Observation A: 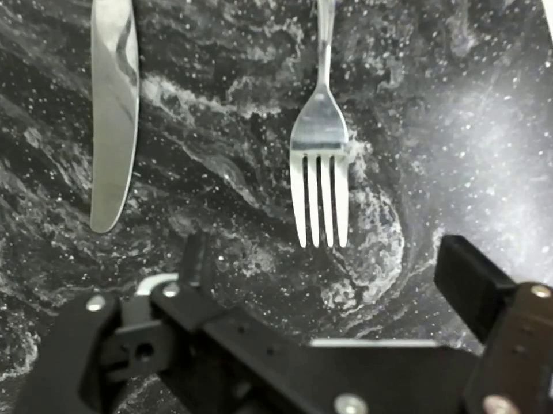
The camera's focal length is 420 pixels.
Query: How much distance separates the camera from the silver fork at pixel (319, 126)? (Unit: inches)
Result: The depth of the silver fork at pixel (319, 126) is 7.7 in.
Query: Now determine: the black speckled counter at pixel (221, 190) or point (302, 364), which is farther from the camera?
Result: When the black speckled counter at pixel (221, 190) and point (302, 364) are compared by camera distance, the farther is the black speckled counter at pixel (221, 190).
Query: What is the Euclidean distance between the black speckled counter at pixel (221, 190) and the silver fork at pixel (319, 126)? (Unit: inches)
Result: The straight-line distance between the black speckled counter at pixel (221, 190) and the silver fork at pixel (319, 126) is 2.2 in.
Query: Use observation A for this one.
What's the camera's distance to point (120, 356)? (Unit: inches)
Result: Looking through the camera, point (120, 356) is about 4.2 in away.
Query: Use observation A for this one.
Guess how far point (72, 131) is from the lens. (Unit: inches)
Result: The camera sees point (72, 131) at a depth of 7.5 in.
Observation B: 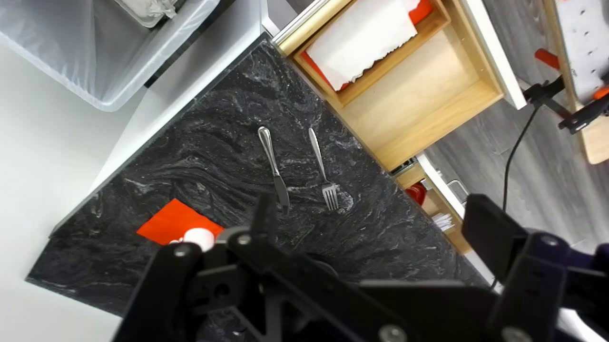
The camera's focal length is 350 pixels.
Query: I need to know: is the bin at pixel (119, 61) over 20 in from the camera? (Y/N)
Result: Y
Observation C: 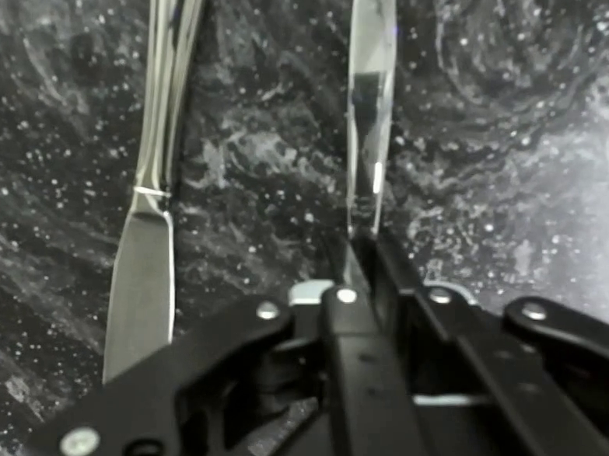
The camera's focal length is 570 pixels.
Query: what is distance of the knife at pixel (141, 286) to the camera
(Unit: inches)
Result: The distance from the camera to the knife at pixel (141, 286) comes out to 6.7 in.
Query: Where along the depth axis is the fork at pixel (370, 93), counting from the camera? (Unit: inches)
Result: The fork at pixel (370, 93) appears at a camera distance of 6.3 in.
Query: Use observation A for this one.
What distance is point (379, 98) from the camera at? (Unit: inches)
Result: Point (379, 98) sits 7.7 in from the camera.
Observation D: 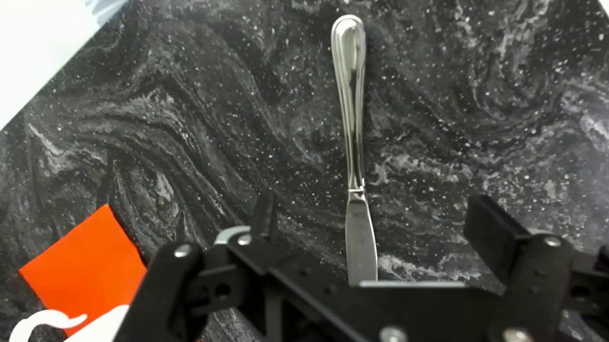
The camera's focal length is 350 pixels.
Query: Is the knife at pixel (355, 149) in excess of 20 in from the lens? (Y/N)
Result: N
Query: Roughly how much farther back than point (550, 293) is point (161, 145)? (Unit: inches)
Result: Point (161, 145) is farther from the camera than point (550, 293) by 7.3 in.
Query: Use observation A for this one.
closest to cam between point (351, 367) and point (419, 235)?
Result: Of point (351, 367) and point (419, 235), the shallower in depth is point (351, 367).
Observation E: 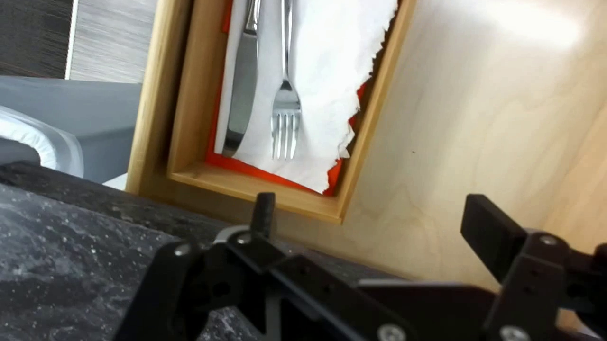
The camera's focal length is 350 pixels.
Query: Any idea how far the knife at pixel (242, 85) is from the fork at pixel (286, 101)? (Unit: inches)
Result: As the crow flies, the knife at pixel (242, 85) to the fork at pixel (286, 101) is 1.7 in.
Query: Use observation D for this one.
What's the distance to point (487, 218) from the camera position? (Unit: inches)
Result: The range from the camera to point (487, 218) is 5.6 in.
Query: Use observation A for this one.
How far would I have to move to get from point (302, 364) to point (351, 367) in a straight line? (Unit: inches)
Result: Going straight from point (302, 364) to point (351, 367) covers 0.4 in.
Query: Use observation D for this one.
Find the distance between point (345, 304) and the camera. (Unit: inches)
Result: The camera sees point (345, 304) at a depth of 3.1 in.
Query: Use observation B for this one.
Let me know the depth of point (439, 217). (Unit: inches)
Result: Point (439, 217) lies at roughly 44.5 in from the camera.
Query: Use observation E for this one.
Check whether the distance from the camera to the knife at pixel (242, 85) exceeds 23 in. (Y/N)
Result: N
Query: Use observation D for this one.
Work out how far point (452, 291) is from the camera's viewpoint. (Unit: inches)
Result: From where the picture was taken, point (452, 291) is about 3.7 in away.
